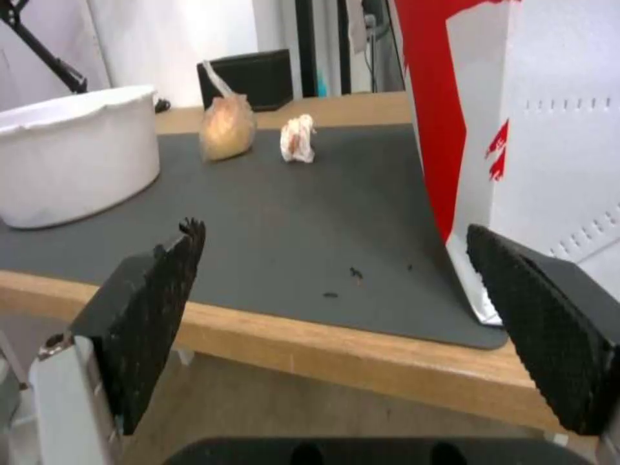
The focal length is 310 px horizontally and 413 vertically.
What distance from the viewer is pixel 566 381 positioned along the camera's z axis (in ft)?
0.25

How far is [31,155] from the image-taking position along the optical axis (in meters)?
0.32

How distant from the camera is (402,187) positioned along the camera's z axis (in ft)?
1.14

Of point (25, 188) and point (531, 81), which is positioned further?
point (25, 188)

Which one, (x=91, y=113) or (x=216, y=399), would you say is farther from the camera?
(x=216, y=399)

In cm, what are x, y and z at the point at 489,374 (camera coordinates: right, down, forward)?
(10.1, 5.9, 17.6)

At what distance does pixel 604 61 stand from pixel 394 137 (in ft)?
1.11

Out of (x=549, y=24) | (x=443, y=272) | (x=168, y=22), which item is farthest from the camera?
(x=168, y=22)

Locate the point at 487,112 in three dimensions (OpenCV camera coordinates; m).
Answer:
(0.094, -0.049, 0.165)

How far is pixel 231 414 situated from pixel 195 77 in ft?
2.79

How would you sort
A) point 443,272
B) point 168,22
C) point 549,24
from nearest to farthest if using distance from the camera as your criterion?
point 549,24, point 443,272, point 168,22

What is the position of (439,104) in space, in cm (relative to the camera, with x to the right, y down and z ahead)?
(8.2, -6.2, 19.8)

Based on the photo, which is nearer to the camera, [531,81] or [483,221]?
[531,81]

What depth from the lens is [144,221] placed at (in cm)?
35.2

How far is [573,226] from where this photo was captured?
0.16m

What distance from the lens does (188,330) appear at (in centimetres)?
23.7

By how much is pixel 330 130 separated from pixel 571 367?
0.49m

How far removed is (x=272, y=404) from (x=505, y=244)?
112.4cm

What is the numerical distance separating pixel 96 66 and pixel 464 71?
1.18m

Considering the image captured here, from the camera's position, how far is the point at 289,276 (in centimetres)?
25.4

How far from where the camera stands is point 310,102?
72.2 cm

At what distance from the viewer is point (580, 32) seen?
0.455 ft

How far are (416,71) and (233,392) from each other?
1.15 meters
